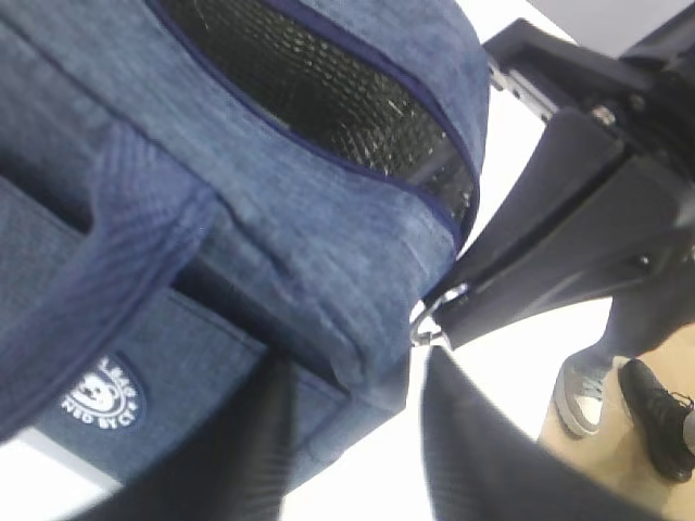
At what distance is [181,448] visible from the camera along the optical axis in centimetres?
7.9

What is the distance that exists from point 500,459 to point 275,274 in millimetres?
47

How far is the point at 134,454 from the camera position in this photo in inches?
6.57

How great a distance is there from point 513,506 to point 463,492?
0.094 feet

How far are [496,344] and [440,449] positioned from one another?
21.5 centimetres

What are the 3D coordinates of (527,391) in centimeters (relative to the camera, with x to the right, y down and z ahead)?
(10.3, 8.5, 30.9)

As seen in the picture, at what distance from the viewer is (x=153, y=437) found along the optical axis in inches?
6.18

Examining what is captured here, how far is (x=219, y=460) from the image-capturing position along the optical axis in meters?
0.077

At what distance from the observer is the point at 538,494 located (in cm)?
6.6

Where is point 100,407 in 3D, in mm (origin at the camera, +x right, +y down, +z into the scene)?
(-70, 47, 153)

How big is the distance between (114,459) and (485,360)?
204 millimetres

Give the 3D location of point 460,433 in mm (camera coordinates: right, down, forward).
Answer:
(21, 35, 98)

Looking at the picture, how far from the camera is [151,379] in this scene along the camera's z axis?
13.7 centimetres

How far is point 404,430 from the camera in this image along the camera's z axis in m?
0.259

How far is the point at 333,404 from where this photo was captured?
0.110 metres

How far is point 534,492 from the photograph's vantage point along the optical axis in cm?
6.7

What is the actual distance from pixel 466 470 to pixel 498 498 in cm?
1.9

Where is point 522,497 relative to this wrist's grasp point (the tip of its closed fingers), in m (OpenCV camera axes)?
(0.019, -0.003, -0.052)

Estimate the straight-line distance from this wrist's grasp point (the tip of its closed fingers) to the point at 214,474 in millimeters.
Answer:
51

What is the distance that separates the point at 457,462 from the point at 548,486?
1.42 inches
